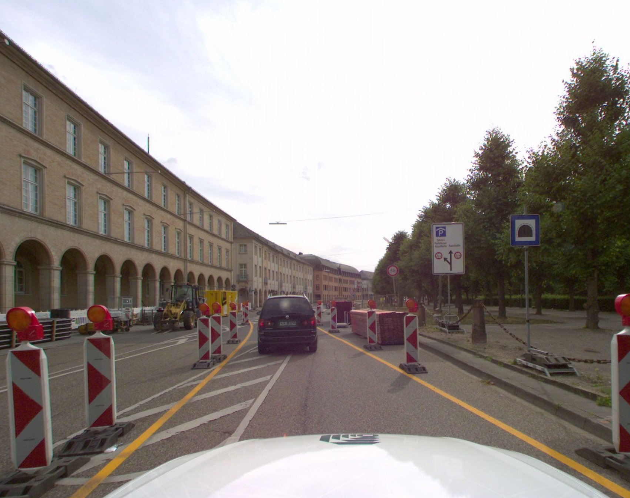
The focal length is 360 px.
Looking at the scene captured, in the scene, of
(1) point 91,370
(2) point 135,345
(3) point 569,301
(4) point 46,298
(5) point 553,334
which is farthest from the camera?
(3) point 569,301

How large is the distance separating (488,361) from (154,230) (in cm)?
3225

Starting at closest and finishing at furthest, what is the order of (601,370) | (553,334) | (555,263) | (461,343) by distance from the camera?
(601,370), (461,343), (553,334), (555,263)

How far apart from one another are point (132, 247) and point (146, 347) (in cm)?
1906

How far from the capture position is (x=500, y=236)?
18476mm

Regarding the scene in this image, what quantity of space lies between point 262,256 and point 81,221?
167 ft

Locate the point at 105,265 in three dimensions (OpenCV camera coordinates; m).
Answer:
(-16.93, 1.48, 30.86)

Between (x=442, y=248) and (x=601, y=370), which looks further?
(x=442, y=248)

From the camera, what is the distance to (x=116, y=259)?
27.6m

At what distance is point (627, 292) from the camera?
107 ft

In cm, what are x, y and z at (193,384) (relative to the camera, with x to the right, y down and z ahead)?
(-226, 251, 667)

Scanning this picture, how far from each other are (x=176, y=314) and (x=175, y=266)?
1807 centimetres

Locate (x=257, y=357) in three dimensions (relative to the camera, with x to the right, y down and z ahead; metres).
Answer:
(-1.56, 2.95, 9.70)

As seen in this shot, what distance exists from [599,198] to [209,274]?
41829 mm

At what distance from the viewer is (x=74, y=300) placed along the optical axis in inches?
1082

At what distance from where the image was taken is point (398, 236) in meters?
55.8

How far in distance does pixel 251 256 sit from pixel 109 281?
41.0 meters

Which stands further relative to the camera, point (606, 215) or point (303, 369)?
point (606, 215)

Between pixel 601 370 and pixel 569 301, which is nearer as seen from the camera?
pixel 601 370

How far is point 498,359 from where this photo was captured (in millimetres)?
6949

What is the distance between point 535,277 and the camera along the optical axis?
2674 centimetres

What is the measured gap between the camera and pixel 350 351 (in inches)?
405

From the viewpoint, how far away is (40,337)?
15.0 m
